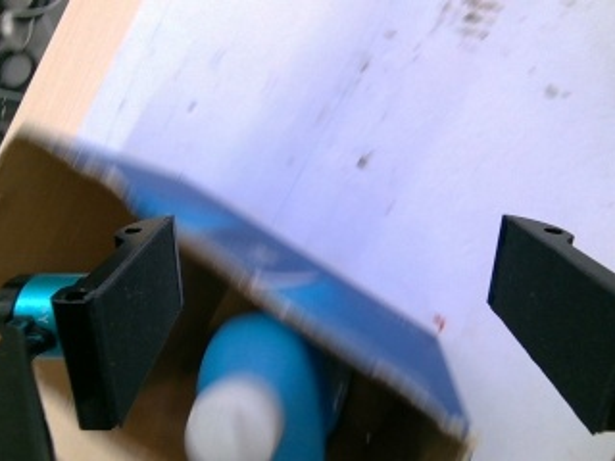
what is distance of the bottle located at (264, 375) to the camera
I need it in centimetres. ~15.4 centimeters
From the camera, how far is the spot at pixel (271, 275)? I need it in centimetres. ~20.4 centimeters
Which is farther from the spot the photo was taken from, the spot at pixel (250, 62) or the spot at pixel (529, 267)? the spot at pixel (250, 62)
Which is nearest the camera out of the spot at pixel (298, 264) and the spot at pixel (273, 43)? the spot at pixel (298, 264)
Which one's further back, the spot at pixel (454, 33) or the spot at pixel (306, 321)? the spot at pixel (454, 33)
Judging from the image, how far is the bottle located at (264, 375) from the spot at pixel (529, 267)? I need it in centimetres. ~10.0 centimeters
